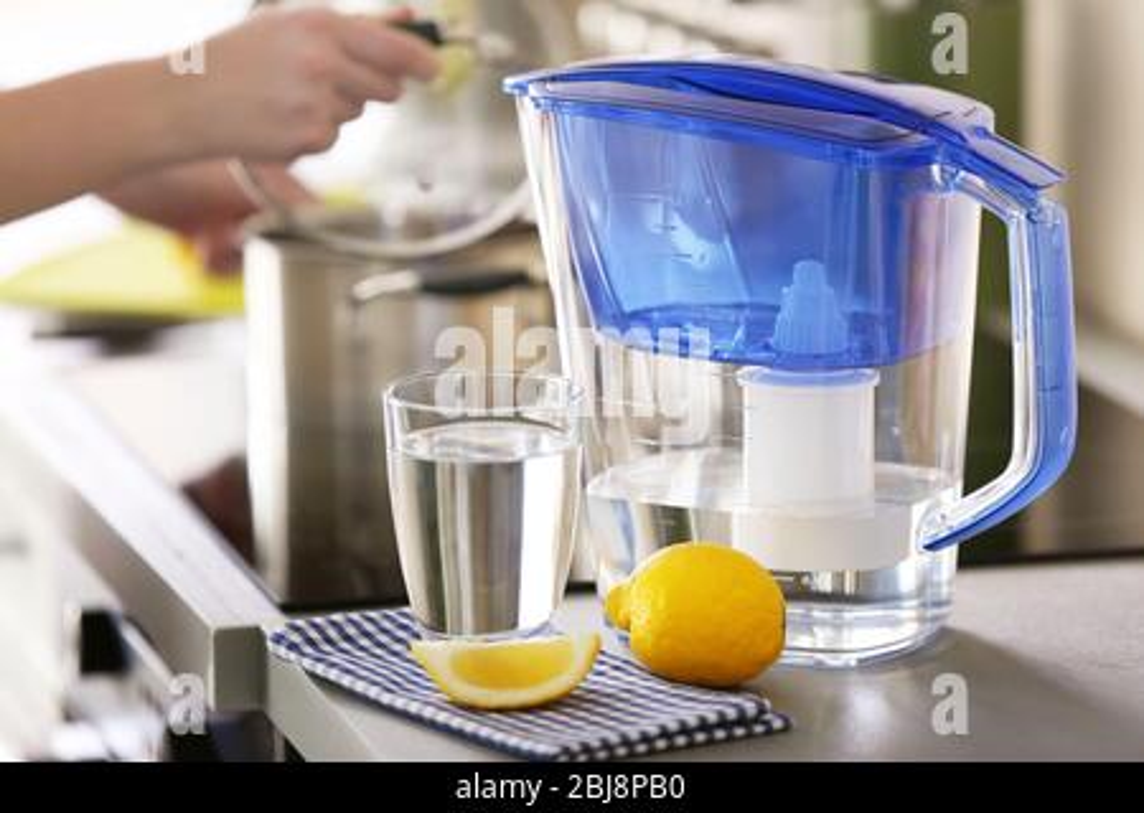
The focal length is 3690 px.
Estimate the actual length of the drinking glass at 484,496. I need it in meters. 0.11
Wider than 0.3 m? I mean the stainless steel pot at 344,379. no
Teleop here, how wide is the blue water filter pitcher at 796,323 so I can set the jaws in meters? 0.24
